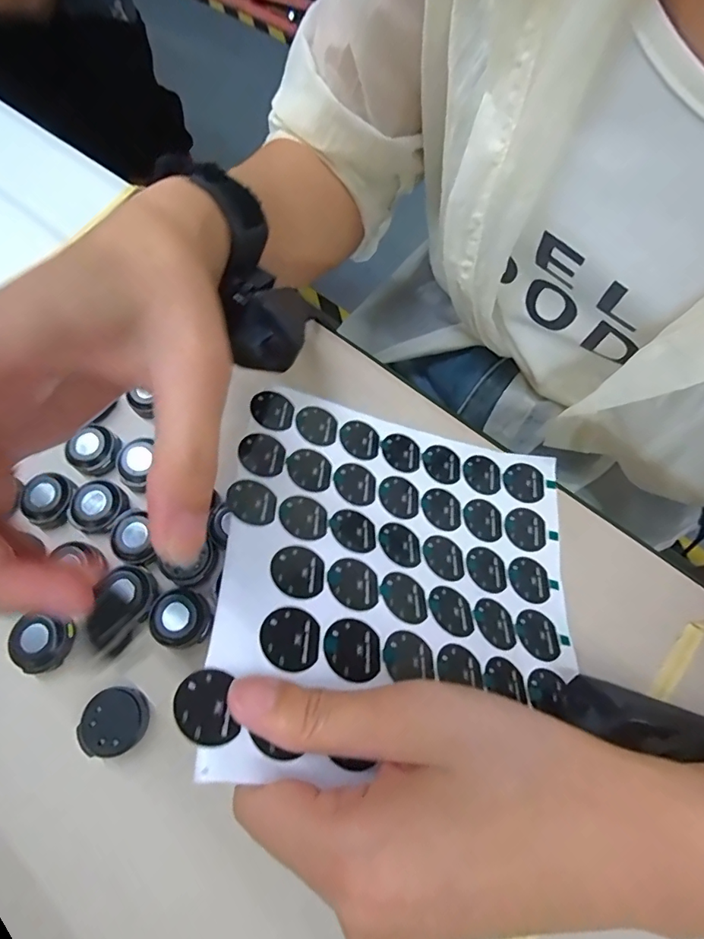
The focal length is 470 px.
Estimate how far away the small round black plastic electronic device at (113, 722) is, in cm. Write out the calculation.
Endpoints: (79, 722), (149, 722)
True span ≈ 3.4 cm
Span in the image = 149 - 79 = 70 px
Depth = focal length * true span / span in the image = 470 * 3.4 / 70 = 22.8 cm
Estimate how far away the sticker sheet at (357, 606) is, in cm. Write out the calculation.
Endpoints: (329, 402), (329, 789)
True span ≈ 17.8 cm
Span in the image = 789 - 402 = 387 px
Depth = focal length * true span / span in the image = 470 * 17.8 / 387 = 21.6 cm
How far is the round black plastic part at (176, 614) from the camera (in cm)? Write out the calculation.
Endpoints: (148, 619), (212, 619)
True span ≈ 3.3 cm
Span in the image = 212 - 148 = 64 px
Depth = focal length * true span / span in the image = 470 * 3.3 / 64 = 24.2 cm
